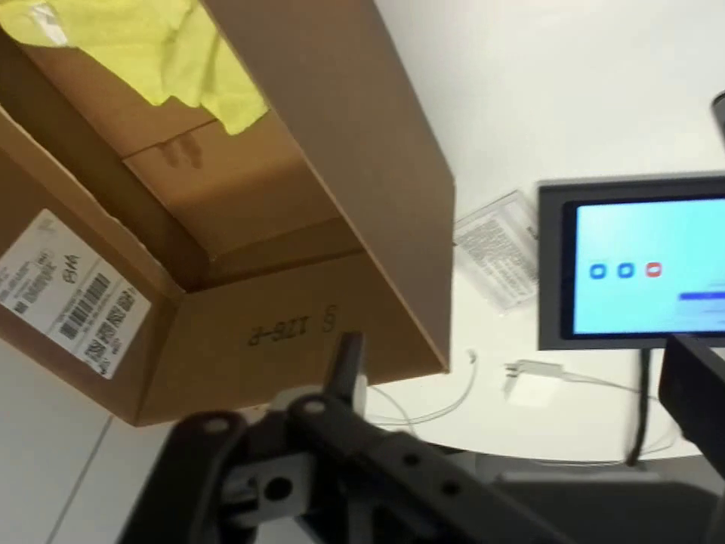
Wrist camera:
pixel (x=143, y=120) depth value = 63.3 centimetres
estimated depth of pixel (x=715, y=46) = 49.5 centimetres
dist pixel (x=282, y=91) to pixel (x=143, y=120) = 38.4 centimetres
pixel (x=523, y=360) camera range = 85.1 centimetres
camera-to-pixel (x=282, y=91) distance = 30.9 centimetres
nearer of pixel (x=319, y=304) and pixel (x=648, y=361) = pixel (x=319, y=304)
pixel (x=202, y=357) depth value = 61.3 centimetres
